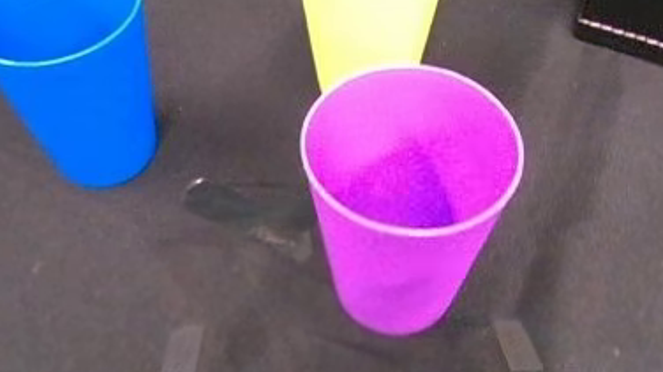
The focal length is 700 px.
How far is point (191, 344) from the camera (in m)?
0.164
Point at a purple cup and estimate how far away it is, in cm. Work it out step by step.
Location: (411, 152)
Edge pixels: (390, 67), (451, 303)
Apparent span = √((451 − 390)² + (303 − 67)²) = 244 px
Real span ≈ 8.1 cm
Distance from the camera = focal length × real span ÷ apparent span = 700 × 8.1 ÷ 244 = 23.2 cm
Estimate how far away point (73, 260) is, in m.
0.271
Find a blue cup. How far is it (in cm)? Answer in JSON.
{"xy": [55, 25], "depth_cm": 28.5}
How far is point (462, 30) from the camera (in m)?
0.355
